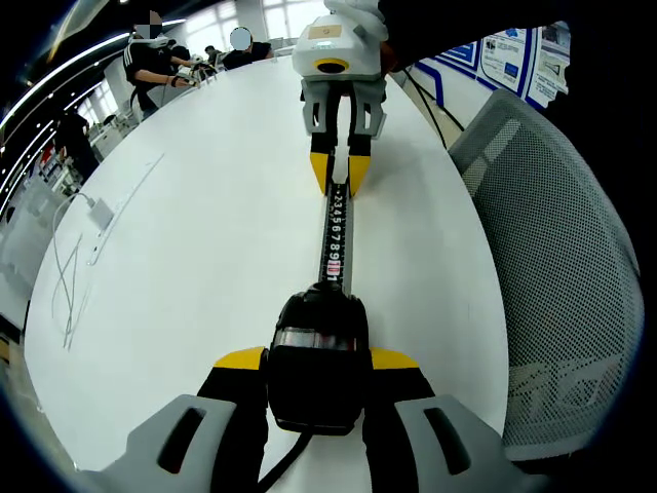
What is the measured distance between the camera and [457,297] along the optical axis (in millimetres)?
173

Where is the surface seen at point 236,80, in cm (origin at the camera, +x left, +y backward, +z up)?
(39.1, -70.5, 76.4)

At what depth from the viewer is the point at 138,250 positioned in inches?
8.81

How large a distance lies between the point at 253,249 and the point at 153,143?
1.887 feet

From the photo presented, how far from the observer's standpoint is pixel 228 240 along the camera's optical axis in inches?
8.70

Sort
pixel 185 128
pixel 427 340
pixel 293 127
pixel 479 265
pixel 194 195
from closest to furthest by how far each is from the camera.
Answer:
pixel 427 340 < pixel 479 265 < pixel 194 195 < pixel 293 127 < pixel 185 128

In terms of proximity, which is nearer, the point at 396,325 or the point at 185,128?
the point at 396,325

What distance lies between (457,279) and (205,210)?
301 millimetres

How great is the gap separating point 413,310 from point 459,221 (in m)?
0.125

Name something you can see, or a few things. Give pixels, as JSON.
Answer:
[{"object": "grey mesh chair", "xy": [553, 267]}]

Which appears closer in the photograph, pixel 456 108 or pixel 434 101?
pixel 456 108

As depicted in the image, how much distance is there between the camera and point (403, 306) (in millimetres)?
175

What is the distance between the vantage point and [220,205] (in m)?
0.251

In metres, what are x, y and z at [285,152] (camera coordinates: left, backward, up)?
(0.056, -0.301, 0.146)

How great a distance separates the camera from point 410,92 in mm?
2291

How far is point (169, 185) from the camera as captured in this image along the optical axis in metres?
0.295

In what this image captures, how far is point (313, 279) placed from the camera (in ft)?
0.638

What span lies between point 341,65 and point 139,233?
336 mm
